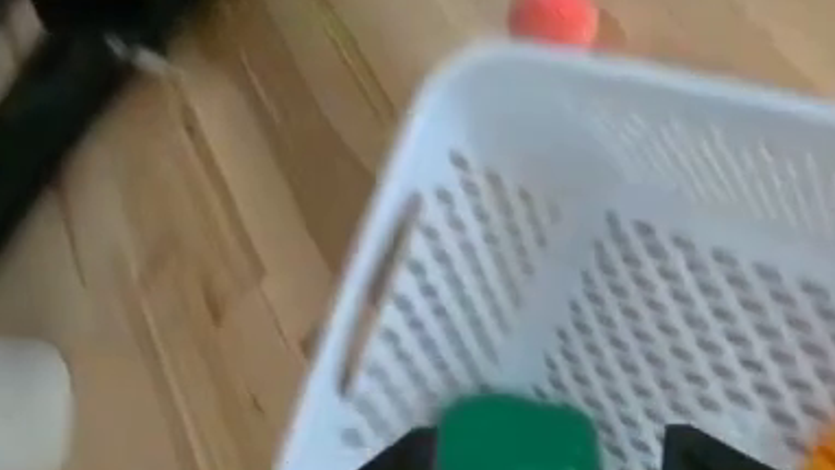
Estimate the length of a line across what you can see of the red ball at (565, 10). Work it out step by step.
True span ≈ 3.1 cm
Edges: (513, 4), (597, 14)
Apparent span = √((597 − 513)² + (14 − 4)²) = 85 px
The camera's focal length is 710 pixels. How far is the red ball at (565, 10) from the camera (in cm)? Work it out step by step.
Depth = focal length × true span / apparent span = 710 × 3.1 / 85 = 25.9 cm
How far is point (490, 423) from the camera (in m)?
0.221
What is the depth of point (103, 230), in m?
0.413
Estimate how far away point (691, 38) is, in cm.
24.0
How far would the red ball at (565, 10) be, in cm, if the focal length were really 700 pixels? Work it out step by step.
Depth = focal length × true span / apparent span = 700 × 3.1 / 85 = 25.5 cm
